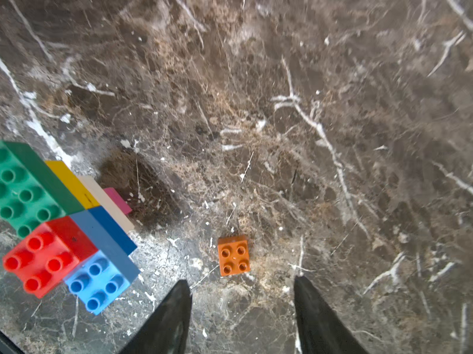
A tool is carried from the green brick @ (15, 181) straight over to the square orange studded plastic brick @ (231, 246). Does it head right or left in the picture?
right
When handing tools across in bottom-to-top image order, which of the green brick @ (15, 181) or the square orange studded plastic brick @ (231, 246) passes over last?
the green brick
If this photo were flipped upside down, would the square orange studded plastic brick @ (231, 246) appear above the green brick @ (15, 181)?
yes
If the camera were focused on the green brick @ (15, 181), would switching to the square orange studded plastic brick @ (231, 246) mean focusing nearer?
no
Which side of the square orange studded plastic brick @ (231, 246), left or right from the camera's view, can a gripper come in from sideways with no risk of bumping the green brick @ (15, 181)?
right
